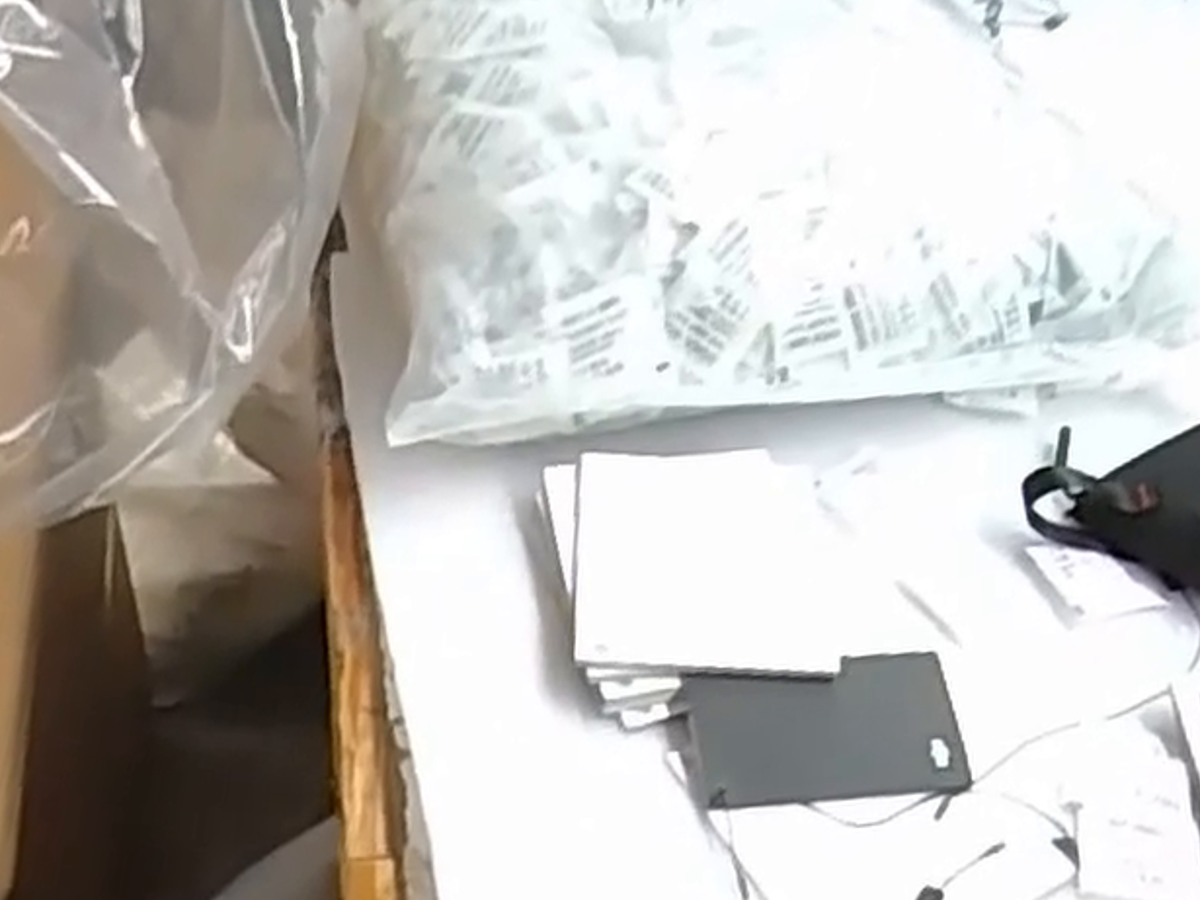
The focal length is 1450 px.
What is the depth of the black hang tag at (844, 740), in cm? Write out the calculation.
Edge pixels: (689, 740), (958, 721)
Physical span ≈ 9.1 cm
Apparent span = √((958 - 689)² + (740 - 721)²) = 270 px
Distance = focal length · physical span / apparent span = 1450 · 9.1 / 270 = 48.9 cm
